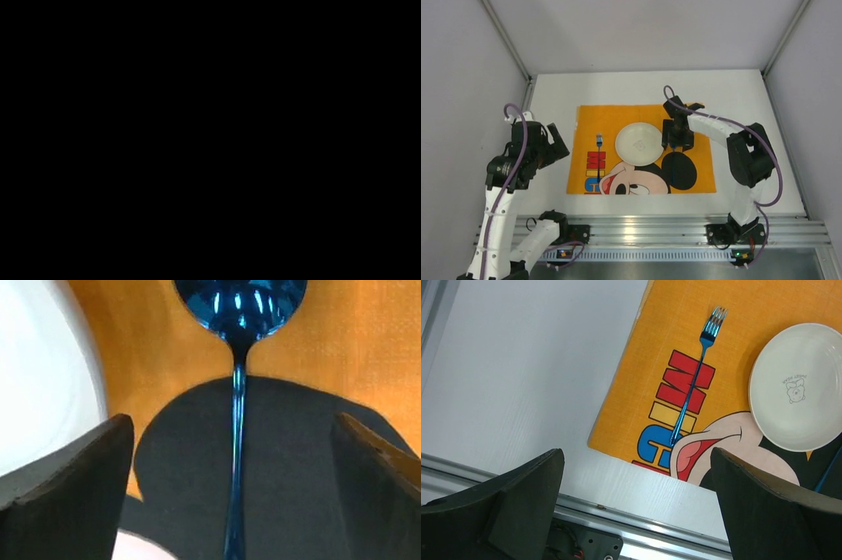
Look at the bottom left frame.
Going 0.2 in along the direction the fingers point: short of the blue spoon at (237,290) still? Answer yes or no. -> yes
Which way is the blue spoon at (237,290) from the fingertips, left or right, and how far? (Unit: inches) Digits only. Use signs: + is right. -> 0.1
